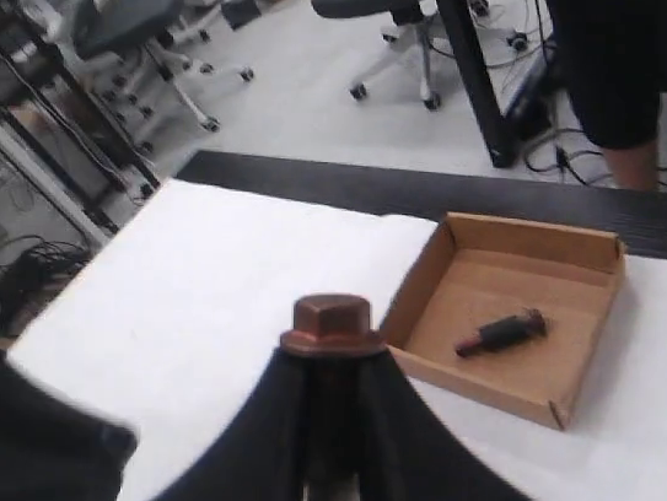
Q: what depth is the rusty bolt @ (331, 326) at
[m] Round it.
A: 0.1 m
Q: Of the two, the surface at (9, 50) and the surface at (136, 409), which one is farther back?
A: the surface at (9, 50)
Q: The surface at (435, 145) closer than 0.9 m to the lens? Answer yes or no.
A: no
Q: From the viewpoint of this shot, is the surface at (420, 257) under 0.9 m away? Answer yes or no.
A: yes
